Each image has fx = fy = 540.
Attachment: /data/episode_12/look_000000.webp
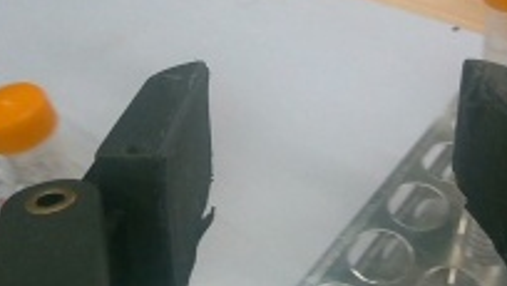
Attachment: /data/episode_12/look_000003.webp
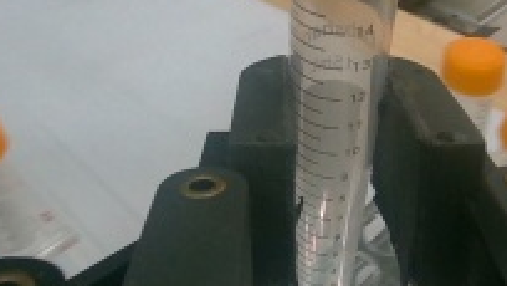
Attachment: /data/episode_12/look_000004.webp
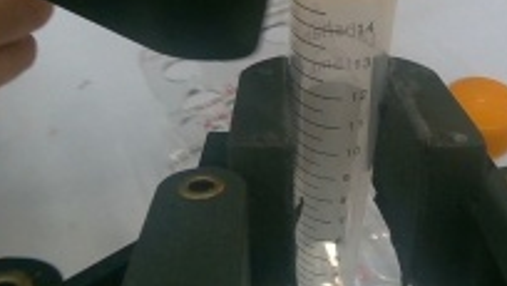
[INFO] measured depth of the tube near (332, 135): 8.9 cm.
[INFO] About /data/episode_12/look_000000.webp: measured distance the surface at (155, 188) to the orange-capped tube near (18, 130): 9.8 cm.
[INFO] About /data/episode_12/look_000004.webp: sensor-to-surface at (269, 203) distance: 7.7 cm.
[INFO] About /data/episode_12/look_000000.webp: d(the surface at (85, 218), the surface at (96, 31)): 36.9 cm.
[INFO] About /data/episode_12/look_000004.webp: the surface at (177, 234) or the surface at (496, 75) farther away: The surface at (496, 75).
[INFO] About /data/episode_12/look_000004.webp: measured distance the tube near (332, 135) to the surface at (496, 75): 26.1 cm.
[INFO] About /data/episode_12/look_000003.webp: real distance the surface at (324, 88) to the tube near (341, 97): 0.4 cm.
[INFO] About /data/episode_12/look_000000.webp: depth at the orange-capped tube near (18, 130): 15.8 cm.
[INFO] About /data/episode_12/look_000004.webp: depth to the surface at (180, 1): 6.2 cm.
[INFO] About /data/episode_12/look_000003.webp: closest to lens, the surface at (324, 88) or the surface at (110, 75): The surface at (324, 88).
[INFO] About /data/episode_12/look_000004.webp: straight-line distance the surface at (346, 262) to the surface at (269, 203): 4.2 cm.
